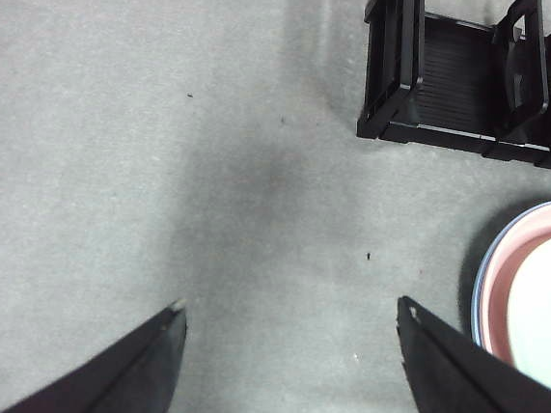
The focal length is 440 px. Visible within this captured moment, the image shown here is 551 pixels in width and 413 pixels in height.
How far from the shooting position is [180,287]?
0.30 m

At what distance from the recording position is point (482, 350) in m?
0.09

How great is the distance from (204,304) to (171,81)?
0.17 m

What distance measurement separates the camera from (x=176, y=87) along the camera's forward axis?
0.34 m

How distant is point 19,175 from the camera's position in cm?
30.5

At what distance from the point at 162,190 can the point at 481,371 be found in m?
0.27

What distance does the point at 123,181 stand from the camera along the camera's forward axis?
0.32 meters

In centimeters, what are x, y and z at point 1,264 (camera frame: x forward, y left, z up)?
(29.0, 17.6, -3.8)

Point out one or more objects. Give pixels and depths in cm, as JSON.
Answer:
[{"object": "table", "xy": [170, 168], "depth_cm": 32.2}, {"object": "rack", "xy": [480, 70], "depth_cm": 37.7}]

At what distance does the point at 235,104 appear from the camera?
13.47 inches

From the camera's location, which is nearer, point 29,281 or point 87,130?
point 29,281

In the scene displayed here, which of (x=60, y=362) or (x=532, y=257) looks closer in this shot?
(x=60, y=362)

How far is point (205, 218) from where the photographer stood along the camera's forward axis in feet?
1.04

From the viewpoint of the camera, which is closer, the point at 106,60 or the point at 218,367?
the point at 218,367

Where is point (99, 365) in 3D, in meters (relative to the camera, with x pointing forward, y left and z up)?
(0.089, 0.035, -0.031)

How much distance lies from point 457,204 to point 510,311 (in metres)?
0.09

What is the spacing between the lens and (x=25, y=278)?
29.0cm

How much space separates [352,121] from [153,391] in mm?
292
